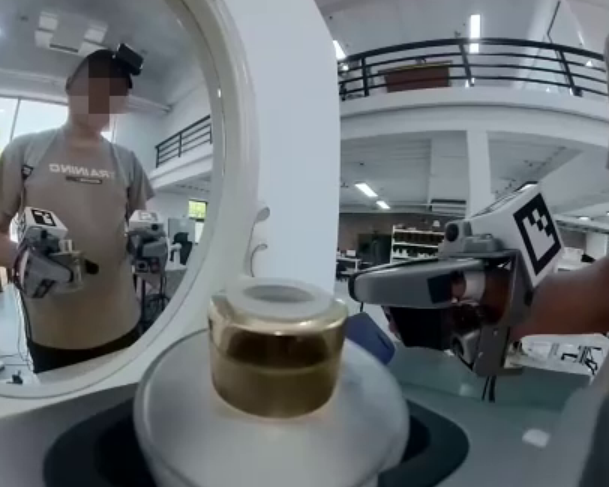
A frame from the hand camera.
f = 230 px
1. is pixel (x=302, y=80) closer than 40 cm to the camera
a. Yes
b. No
b
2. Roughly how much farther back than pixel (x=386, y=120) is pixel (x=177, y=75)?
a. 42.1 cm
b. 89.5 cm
b
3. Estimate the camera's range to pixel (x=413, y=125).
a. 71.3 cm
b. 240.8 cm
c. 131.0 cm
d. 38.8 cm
b
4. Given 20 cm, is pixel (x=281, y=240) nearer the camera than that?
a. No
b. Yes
a
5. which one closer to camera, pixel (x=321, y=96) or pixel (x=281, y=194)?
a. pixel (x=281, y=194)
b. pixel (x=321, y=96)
a
